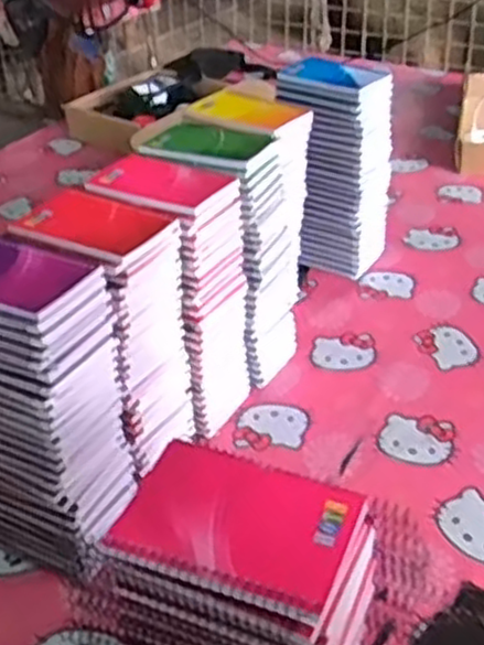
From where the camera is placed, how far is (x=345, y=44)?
2130mm

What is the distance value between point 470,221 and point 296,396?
1.711ft

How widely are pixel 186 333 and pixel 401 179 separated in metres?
0.77

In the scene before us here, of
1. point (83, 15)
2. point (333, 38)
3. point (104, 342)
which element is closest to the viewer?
point (104, 342)

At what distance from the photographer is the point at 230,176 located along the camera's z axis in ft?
2.69

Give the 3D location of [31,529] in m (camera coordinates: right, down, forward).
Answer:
(-0.190, 0.185, 0.770)

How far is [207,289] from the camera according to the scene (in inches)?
32.40

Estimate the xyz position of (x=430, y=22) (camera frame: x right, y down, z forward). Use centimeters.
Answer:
(49.6, -78.8, 202.3)

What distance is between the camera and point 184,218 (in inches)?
29.73

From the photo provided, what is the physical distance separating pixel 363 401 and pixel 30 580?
40.3 centimetres

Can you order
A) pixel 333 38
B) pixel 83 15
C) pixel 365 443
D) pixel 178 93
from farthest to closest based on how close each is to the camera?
1. pixel 83 15
2. pixel 333 38
3. pixel 178 93
4. pixel 365 443

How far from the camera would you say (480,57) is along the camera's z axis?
1.99 m

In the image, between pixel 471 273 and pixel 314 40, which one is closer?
pixel 471 273

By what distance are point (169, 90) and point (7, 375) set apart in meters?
1.14

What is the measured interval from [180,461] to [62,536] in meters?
0.28

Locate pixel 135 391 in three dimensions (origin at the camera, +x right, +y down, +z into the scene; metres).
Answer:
(-0.100, 0.064, 0.780)

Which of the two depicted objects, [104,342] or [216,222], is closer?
[104,342]

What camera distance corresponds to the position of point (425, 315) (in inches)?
43.57

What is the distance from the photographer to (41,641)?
0.74 metres

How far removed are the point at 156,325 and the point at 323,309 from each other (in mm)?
391

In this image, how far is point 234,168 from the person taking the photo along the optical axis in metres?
0.83

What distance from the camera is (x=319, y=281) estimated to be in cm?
117.9
